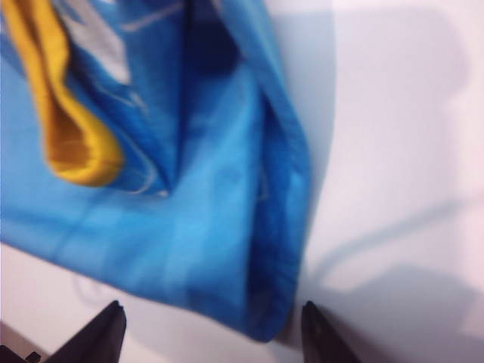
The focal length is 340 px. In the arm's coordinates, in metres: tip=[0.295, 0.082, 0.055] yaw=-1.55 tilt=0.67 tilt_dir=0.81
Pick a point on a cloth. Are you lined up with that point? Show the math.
Cloth: at (190, 90)
Going straight down, the gripper lands at: (245, 292)
Gap right in the image ~ -0.026 m
Gap up in the image ~ 0.067 m
Image right, in the arm's axes = (cos(yaw), sin(yaw)) = (cos(-1.55), sin(-1.55)) = (0.021, -1.000)
Image up, in the arm's axes = (-sin(yaw), cos(yaw)) = (1.000, 0.021)
Move = gap right * image right + gap up * image up = -0.026 * (0.021, -1.000) + 0.067 * (1.000, 0.021) = (0.066, 0.027) m
New position = tip + move = (0.295, 0.082) + (0.066, 0.027) = (0.361, 0.109) m
Distance to move = sqrt(0.066**2 + 0.027**2) = 0.071 m
Lined up (within 0.02 m)? 0.071 >= 0.02, so no
